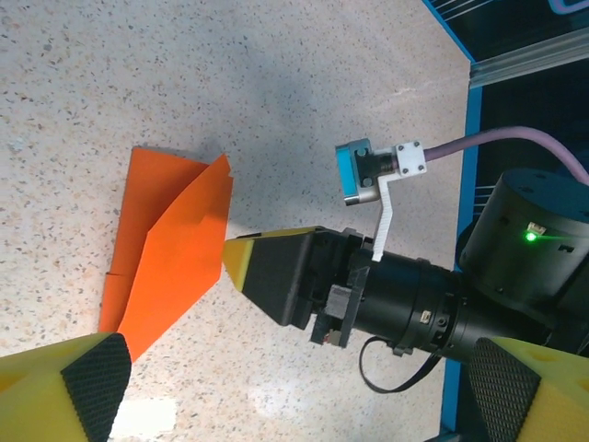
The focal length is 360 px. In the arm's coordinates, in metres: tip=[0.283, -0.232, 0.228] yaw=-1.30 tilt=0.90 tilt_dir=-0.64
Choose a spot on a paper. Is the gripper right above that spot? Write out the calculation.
Paper: at (176, 249)
Spot straight below the gripper: (83, 275)
Error right in the image ≈ 0.062 m
Error up in the image ≈ 0.018 m
Image right, in the arm's axes = (cos(yaw), sin(yaw)) = (cos(-1.30), sin(-1.30)) = (0.267, -0.964)
Image up, in the arm's axes = (-sin(yaw), cos(yaw)) = (0.964, 0.267)
Move = error right × image right + error up × image up = 0.062 × (0.267, -0.964) + 0.018 × (0.964, 0.267) = (0.034, -0.055) m
New position = tip + move = (0.283, -0.232) + (0.034, -0.055) = (0.317, -0.287) m
Length of the move = √(0.034² + (-0.055)²) = 0.065 m
Lined up (within 0.02 m)? 0.065 ≥ 0.02, so no
